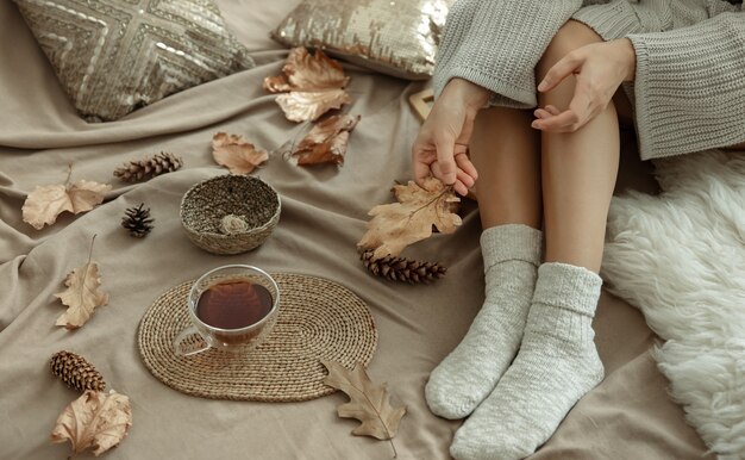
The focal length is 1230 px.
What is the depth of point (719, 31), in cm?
150.4
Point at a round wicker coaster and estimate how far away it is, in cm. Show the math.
Location: (275, 359)
Endpoints: (144, 359), (375, 330)
Size in pixels = sqrt((375 - 144)^2 + (359 - 330)^2) = 233 px
Real size: about 28.3 cm
Depth = focal length * real size / size in pixels = 1230 * 28.3 / 233 = 149.4 cm
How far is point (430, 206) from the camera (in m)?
1.607
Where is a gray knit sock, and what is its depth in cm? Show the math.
Location: (489, 323)
Endpoints: (451, 418), (530, 228)
Size in pixels = sqrt((530 - 451)^2 + (418 - 228)^2) = 206 px
Real size: about 24.7 cm
Depth = focal length * real size / size in pixels = 1230 * 24.7 / 206 = 147.5 cm
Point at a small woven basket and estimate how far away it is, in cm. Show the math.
Location: (230, 213)
Endpoints: (181, 219), (280, 207)
Size in pixels = sqrt((280 - 181)^2 + (219 - 207)^2) = 100 px
Real size: about 13.4 cm
Depth = focal length * real size / size in pixels = 1230 * 13.4 / 100 = 164.8 cm
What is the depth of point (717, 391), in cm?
139.1
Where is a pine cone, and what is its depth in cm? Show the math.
Location: (402, 268)
Endpoints: (362, 261), (444, 274)
Size in pixels = sqrt((444 - 362)^2 + (274 - 261)^2) = 83 px
Real size: about 10.6 cm
Depth = focal length * real size / size in pixels = 1230 * 10.6 / 83 = 157.1 cm
